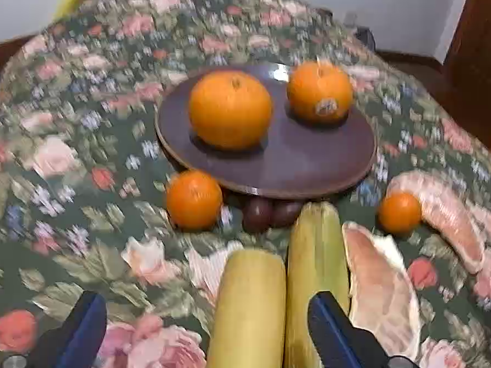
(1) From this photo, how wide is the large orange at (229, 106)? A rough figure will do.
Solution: approximately 0.06 m
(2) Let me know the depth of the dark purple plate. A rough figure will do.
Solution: approximately 0.27 m
